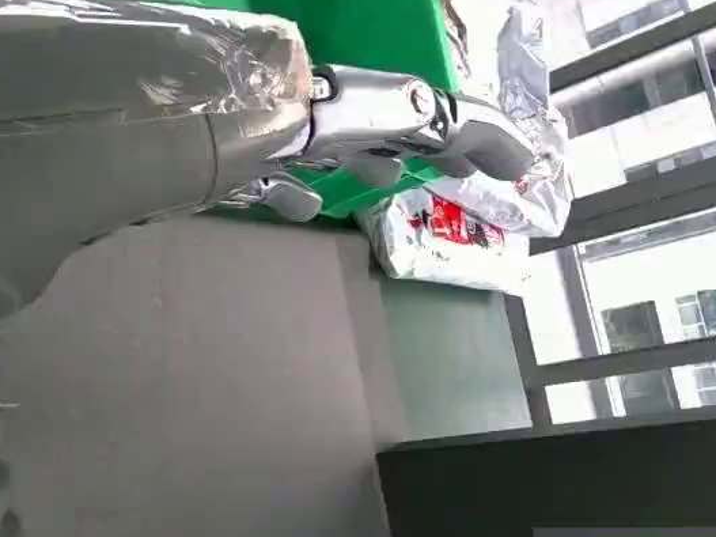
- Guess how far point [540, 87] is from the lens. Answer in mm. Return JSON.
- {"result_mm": 642}
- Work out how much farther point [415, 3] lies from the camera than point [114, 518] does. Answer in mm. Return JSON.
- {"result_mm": 208}
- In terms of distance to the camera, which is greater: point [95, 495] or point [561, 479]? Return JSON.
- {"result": "point [561, 479]"}
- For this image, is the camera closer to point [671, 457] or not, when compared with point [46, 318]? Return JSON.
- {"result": false}
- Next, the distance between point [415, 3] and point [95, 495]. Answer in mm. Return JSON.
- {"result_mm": 367}
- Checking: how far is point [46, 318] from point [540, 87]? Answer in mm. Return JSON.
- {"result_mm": 571}
